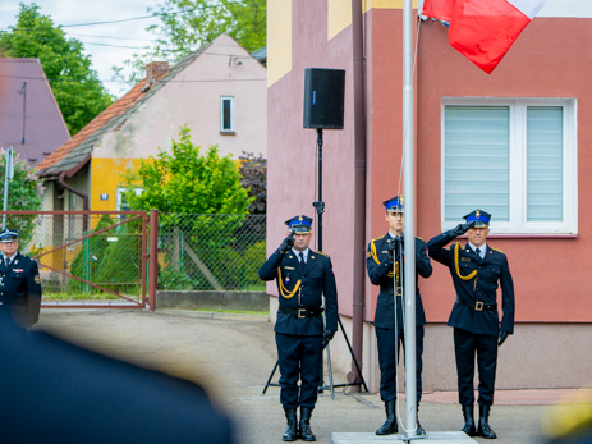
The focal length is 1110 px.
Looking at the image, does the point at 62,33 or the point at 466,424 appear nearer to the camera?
the point at 466,424

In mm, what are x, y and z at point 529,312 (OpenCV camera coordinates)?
(2573, 1003, 12098)

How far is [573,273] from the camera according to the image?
12163mm

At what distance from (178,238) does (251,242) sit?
1575 mm

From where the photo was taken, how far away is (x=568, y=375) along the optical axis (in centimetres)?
1216

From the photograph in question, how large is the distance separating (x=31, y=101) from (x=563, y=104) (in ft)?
150

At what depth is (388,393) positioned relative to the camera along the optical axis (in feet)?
32.0

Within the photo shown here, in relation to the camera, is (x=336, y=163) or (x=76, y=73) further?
(x=76, y=73)

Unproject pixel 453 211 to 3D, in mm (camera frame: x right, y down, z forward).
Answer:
(1773, -113, 12428)

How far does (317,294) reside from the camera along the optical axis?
1033cm

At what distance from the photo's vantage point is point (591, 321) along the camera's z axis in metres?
12.2

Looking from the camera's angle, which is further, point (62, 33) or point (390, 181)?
point (62, 33)

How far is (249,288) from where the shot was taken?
952 inches

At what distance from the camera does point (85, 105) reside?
6631 centimetres

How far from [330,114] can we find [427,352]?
2.78m

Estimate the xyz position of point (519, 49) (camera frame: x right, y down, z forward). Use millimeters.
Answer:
(2481, -1916, 12100)

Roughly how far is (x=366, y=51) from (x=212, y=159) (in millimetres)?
14016

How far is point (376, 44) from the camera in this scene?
12.3 m

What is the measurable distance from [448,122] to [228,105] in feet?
85.3

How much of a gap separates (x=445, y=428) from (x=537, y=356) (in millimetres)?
2316

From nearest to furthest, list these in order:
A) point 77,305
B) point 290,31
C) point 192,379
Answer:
point 192,379 < point 290,31 < point 77,305

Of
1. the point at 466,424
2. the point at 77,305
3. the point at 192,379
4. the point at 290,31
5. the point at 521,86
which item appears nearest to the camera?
the point at 192,379

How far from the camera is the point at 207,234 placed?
24131mm
